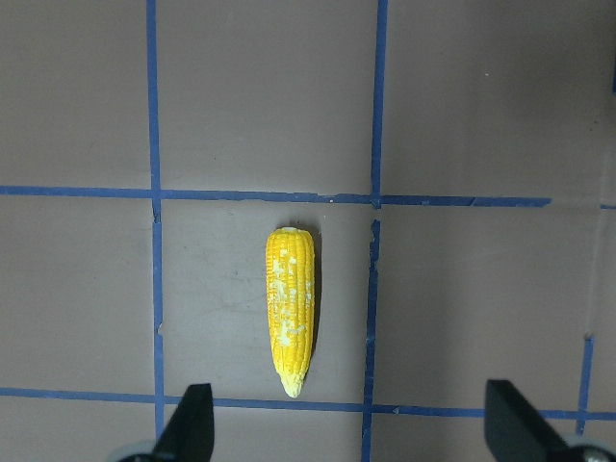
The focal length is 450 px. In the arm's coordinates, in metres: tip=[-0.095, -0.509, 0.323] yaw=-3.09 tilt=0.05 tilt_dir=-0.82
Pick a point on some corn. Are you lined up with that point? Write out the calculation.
Corn: at (290, 250)
Going straight down, the gripper lands at: (332, 254)
Gap right in the picture ≈ -0.047 m
Gap up in the picture ≈ 0.012 m
Picture right, in the arm's axes = (cos(yaw), sin(yaw)) = (cos(-3.09), sin(-3.09)) = (-0.999, -0.052)
Picture up, in the arm's axes = (-sin(yaw), cos(yaw)) = (0.052, -0.999)
Move = gap right × picture right + gap up × picture up = -0.047 × (-0.999, -0.052) + 0.012 × (0.052, -0.999) = (0.048, -0.010) m
Goal = tip + move = (-0.095, -0.509) + (0.048, -0.010) = (-0.047, -0.519) m
Length of the move = √(0.048² + (-0.010)²) = 0.049 m
Lined up (within 0.02 m)? 0.049 ≥ 0.02, so no
